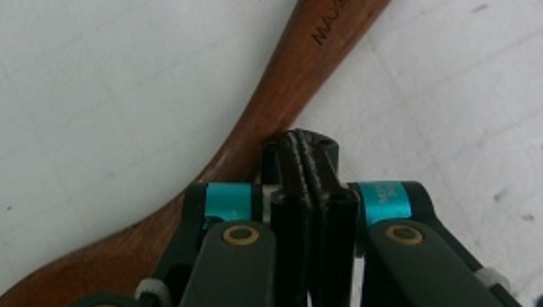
- Is the spoon at (306, 65) more than 50 mm from where the picture was taken?
[A] Yes [B] No
- [A] Yes
- How far is point (170, 117) from me, looking through this camera?
[A] 178 mm [B] 113 mm
- [B] 113 mm
- For this image, determine the depth of point (152, 243).
[A] 98 mm [B] 50 mm [C] 192 mm
- [A] 98 mm
